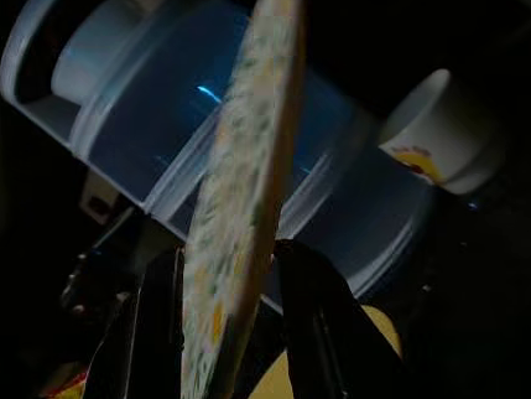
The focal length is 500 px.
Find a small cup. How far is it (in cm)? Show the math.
Position in the image: (440, 131)
Endpoints: (414, 171), (481, 104)
Size in pixels = sqrt((481 - 414)**2 + (171 - 104)**2) = 95 px
True size ~ 8.0 cm
Distance = focal length * true size / size in pixels = 500 * 8.0 / 95 = 42.1 cm
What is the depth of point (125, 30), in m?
0.455
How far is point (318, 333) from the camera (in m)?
0.076
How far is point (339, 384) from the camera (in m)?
0.069
